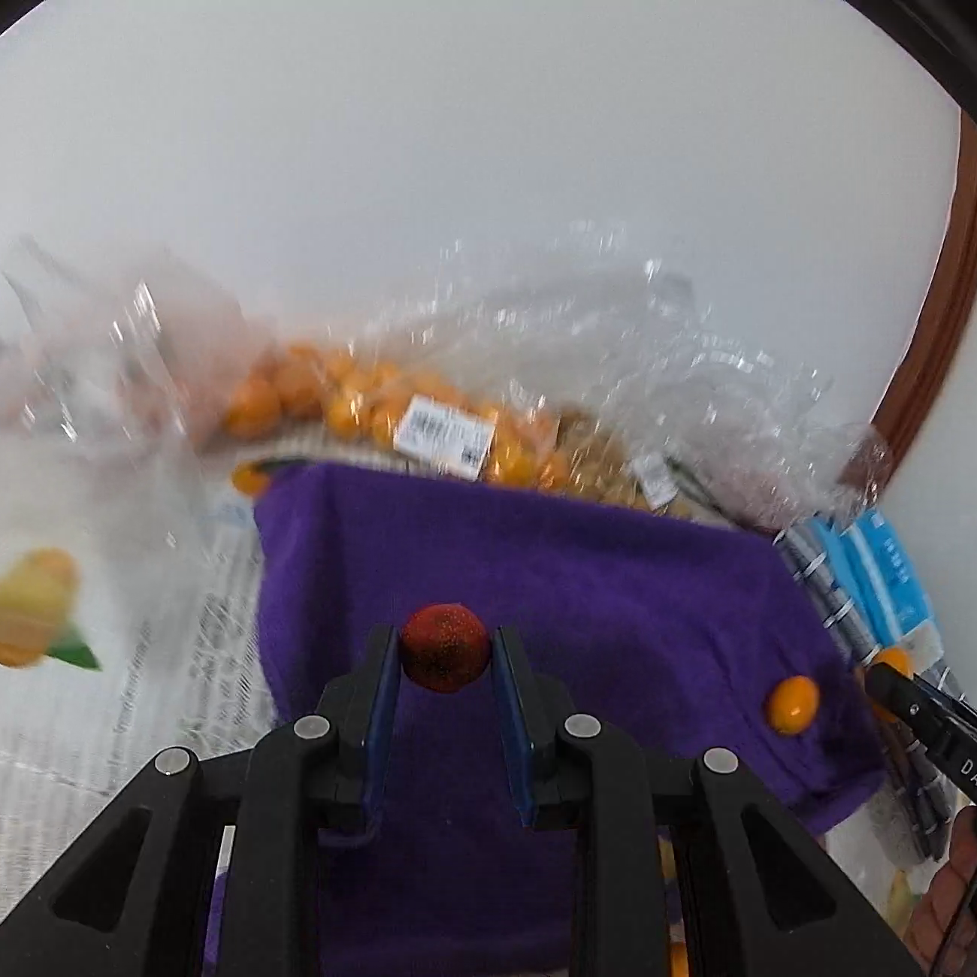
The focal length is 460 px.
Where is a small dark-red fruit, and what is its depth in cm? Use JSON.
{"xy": [446, 647], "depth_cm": 11.6}
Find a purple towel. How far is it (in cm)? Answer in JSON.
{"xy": [603, 594], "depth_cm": 24.5}
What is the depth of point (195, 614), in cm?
17.5
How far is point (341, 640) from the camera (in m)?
0.179
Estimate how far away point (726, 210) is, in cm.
28.1
